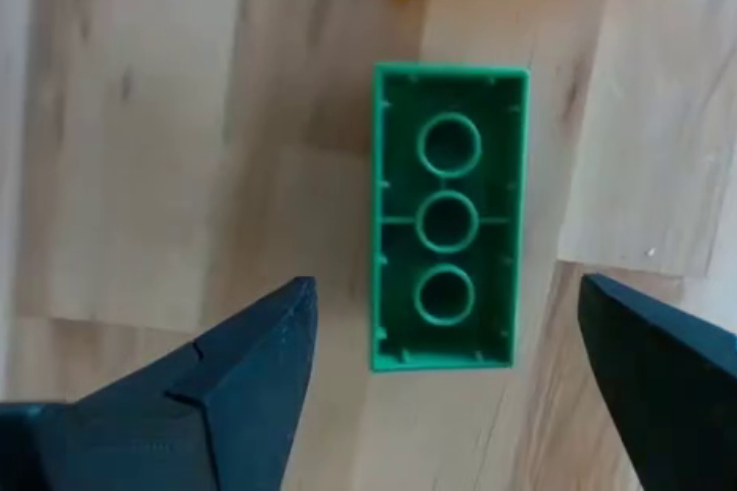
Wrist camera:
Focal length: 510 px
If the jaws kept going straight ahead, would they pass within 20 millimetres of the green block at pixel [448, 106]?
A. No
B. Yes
A
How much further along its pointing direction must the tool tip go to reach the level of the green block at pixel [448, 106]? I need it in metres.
0.013 metres.
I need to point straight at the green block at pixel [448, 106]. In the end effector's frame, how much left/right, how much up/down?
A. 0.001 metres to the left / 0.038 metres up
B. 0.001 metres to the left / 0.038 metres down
A
